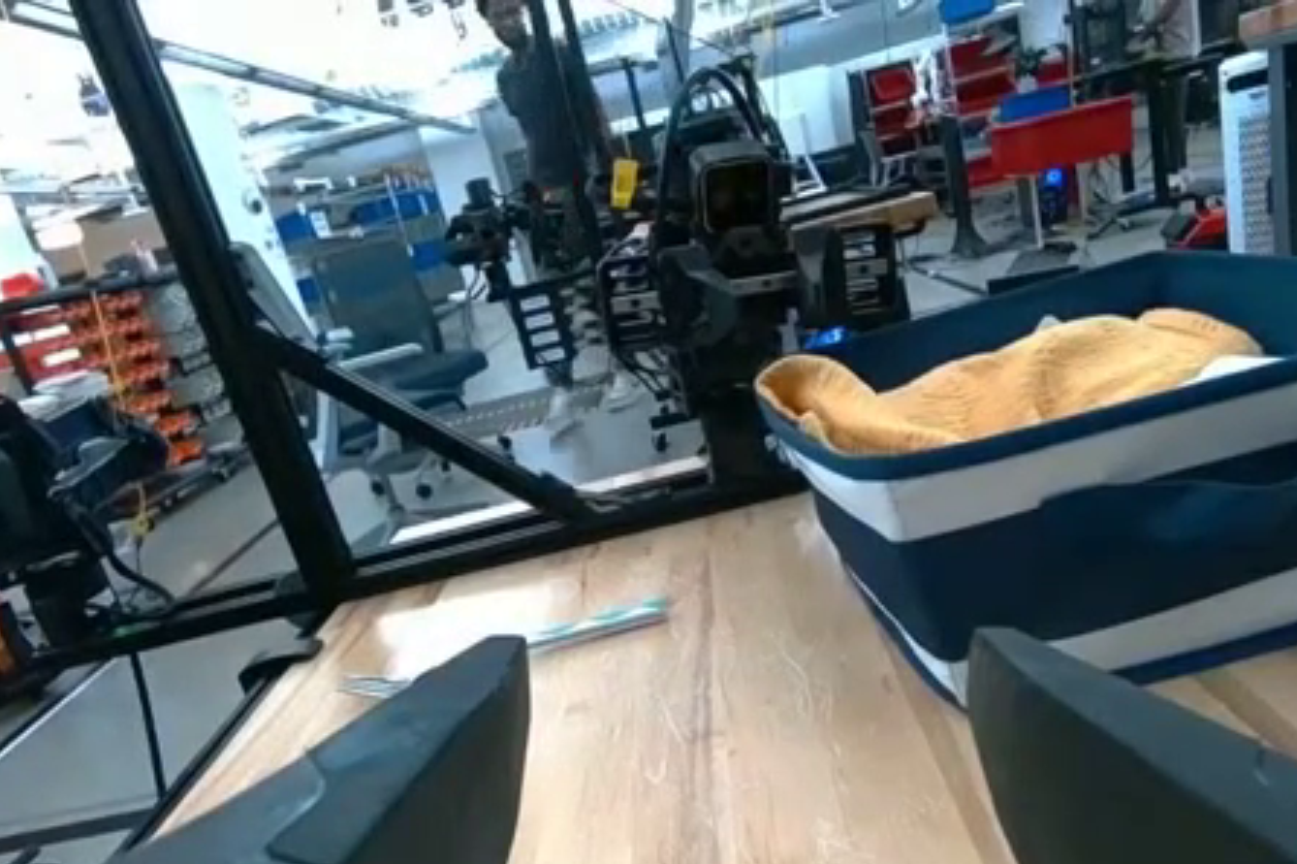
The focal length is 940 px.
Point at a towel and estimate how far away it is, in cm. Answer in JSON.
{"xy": [1094, 362], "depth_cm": 51.8}
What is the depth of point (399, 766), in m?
0.07
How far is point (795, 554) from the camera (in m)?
0.63
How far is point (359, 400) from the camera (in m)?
0.76
